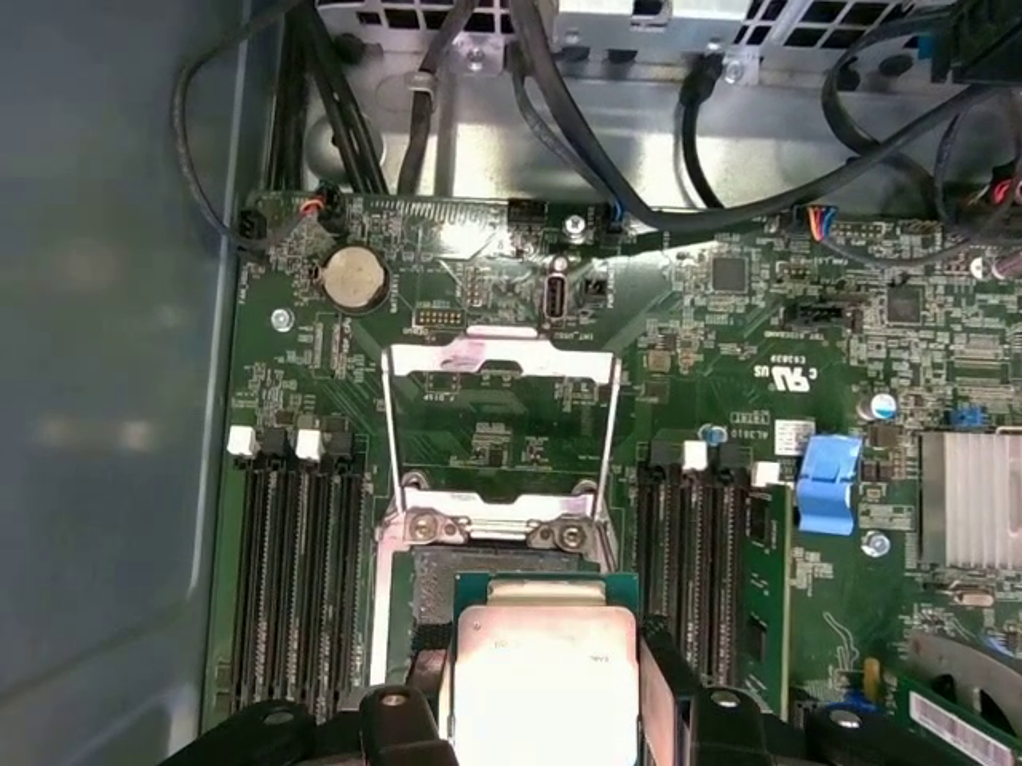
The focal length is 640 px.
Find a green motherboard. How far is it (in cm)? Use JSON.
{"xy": [644, 382], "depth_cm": 20.5}
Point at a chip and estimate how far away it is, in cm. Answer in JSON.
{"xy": [728, 272], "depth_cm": 20.8}
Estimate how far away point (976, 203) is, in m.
0.205
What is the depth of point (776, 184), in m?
0.225
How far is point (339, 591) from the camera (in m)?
0.199
